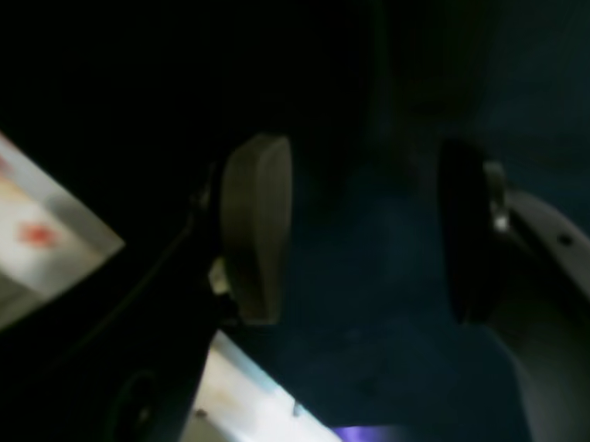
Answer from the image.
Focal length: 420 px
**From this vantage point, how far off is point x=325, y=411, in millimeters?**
About 186 mm.

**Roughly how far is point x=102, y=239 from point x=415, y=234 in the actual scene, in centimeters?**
About 11.4 cm.

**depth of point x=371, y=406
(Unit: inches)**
About 7.3 in.

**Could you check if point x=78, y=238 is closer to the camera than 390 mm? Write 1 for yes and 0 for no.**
1

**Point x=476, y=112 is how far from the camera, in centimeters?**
About 14.2 cm.

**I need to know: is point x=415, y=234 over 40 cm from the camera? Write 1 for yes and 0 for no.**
0

